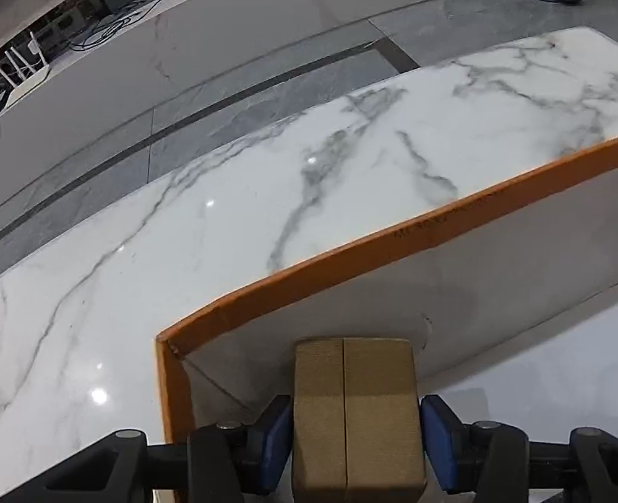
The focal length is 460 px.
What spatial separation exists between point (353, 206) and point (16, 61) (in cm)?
173.0

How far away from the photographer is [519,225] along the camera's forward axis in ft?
0.524

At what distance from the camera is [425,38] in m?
1.299

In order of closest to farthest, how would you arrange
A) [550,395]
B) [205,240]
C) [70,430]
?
[550,395], [70,430], [205,240]

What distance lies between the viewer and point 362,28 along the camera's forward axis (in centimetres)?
145.2

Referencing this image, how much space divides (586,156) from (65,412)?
35.8cm

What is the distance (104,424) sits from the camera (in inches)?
11.05

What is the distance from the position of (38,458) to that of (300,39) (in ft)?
4.991

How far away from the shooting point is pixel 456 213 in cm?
14.6

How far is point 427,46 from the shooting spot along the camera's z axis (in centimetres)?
126.2

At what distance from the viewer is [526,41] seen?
410 mm

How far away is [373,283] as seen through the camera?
0.161 meters

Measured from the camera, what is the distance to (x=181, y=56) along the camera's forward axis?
143.8 cm

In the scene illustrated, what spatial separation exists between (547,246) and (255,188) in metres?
0.253

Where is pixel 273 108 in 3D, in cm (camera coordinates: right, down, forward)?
(-10.5, -40.5, 126.9)

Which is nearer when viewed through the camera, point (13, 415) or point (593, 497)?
point (593, 497)

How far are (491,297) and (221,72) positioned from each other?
153.3 cm

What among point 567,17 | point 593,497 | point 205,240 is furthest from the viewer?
point 567,17

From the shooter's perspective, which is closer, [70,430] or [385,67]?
[70,430]

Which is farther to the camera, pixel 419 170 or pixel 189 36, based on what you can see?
pixel 189 36

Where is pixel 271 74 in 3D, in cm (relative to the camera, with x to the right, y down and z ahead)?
(-13.0, -57.1, 141.3)

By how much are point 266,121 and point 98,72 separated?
0.679 meters

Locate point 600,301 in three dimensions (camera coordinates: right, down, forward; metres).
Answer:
(0.161, 0.025, 0.218)
